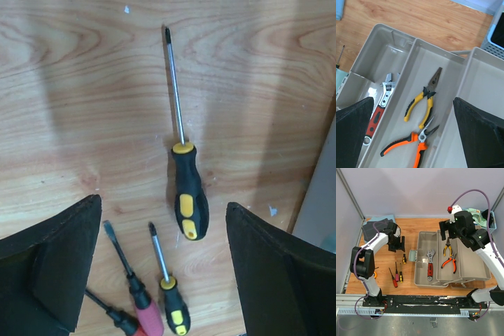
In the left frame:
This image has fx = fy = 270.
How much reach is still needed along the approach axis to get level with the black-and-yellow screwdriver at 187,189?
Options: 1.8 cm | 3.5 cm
3.5 cm
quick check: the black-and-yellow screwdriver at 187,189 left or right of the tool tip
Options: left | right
right
